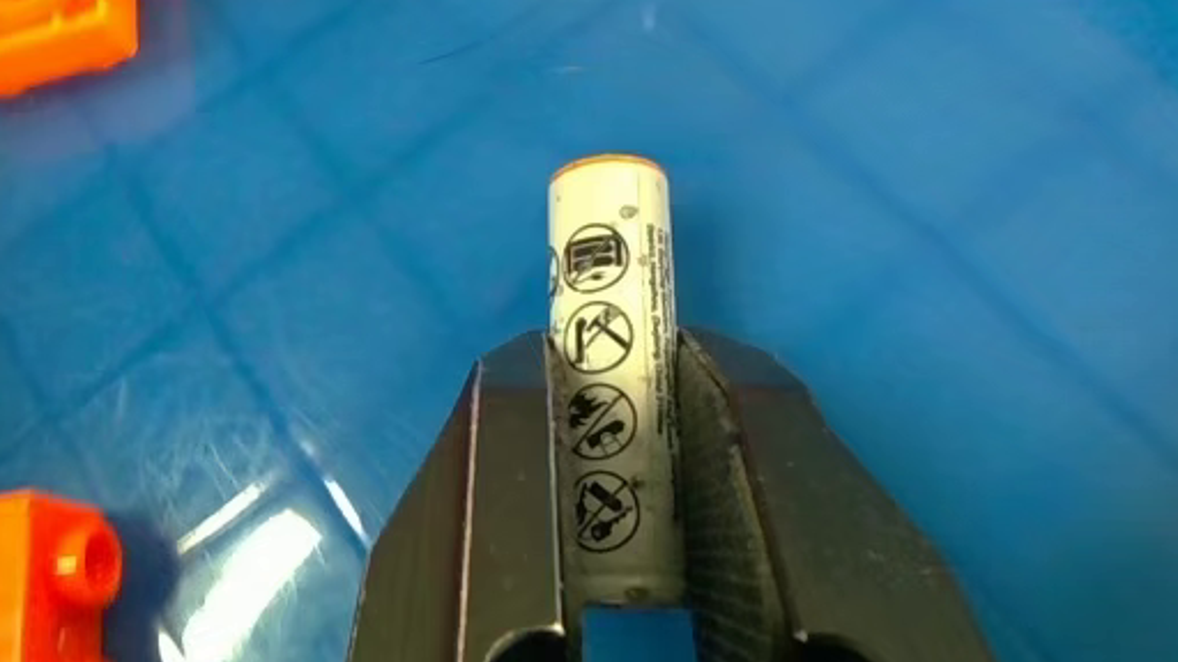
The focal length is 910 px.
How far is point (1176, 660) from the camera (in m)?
0.091
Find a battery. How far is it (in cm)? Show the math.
Position in the image: (610, 373)
Endpoints: (607, 157), (620, 605)
Apparent size = sqrt((620 - 607)**2 + (605 - 157)**2) = 448 px
Real size ~ 4.8 cm
Distance = focal length * real size / apparent size = 910 * 4.8 / 448 = 9.8 cm
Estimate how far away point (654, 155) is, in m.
0.122
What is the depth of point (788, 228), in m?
0.115
